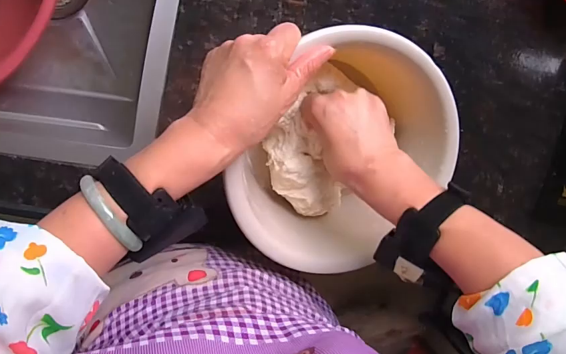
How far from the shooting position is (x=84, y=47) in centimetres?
53.3

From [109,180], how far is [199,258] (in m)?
0.16

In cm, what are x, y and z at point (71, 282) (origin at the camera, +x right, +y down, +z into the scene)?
(-13.2, 6.7, 22.7)

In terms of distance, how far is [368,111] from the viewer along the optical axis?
364 millimetres

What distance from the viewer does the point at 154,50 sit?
38.0 cm

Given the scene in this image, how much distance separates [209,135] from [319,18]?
20.8cm

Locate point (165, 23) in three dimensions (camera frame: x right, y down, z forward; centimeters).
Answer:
(-11.6, -15.1, 37.4)

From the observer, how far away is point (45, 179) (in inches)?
15.37

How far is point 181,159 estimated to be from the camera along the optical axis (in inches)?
10.69

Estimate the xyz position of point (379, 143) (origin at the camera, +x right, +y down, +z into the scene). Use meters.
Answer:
(0.084, -0.029, 0.352)

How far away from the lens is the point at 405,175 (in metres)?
0.33

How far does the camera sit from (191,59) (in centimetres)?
39.1

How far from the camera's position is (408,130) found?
1.399 feet

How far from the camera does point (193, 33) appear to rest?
38.4 cm

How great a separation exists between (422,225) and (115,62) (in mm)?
485
